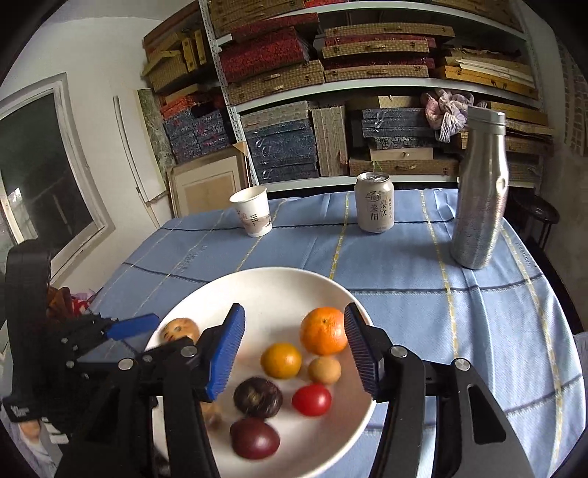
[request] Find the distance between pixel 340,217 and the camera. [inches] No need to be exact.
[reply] 17 in
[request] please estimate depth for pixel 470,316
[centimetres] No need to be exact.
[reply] 19 cm
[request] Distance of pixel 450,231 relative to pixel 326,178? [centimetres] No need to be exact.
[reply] 99 cm
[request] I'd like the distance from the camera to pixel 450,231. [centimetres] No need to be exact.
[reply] 32 cm
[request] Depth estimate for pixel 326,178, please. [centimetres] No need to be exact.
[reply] 123 cm
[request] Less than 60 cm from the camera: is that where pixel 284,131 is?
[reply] no
